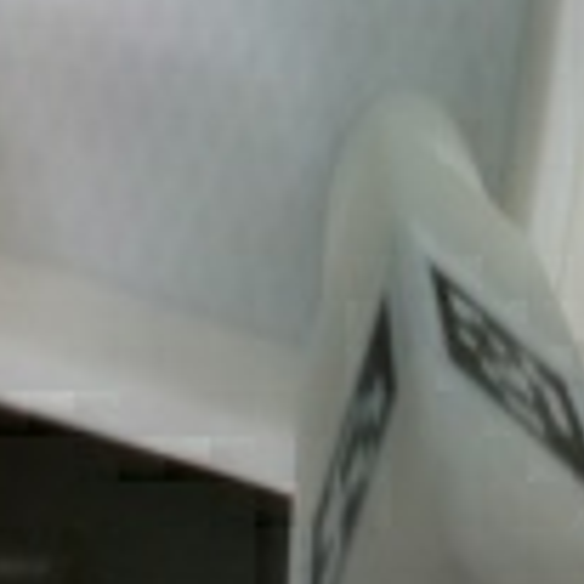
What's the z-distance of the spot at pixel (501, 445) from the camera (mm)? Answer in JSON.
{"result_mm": 88}
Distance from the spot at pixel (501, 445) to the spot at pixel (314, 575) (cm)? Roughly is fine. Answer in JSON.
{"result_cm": 3}
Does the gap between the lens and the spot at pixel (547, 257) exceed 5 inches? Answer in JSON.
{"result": true}
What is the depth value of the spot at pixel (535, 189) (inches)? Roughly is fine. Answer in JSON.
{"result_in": 6}
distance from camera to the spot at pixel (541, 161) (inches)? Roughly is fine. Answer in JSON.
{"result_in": 6}
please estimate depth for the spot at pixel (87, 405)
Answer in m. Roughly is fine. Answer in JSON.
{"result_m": 0.16}
